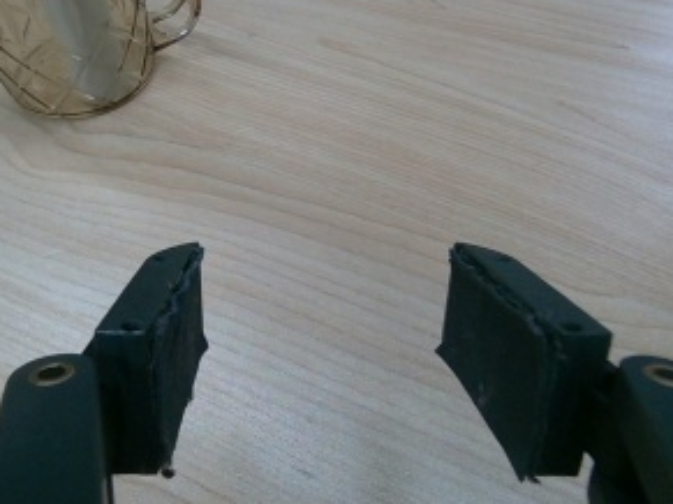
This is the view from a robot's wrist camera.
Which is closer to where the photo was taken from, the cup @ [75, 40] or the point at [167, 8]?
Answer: the cup @ [75, 40]
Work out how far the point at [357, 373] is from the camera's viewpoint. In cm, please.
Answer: 15.9 centimetres
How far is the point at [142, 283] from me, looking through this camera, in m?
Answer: 0.082 metres
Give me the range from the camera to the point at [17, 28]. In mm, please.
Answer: 182 millimetres
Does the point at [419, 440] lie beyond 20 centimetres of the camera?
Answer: no
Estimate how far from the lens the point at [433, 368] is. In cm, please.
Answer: 16.1 centimetres
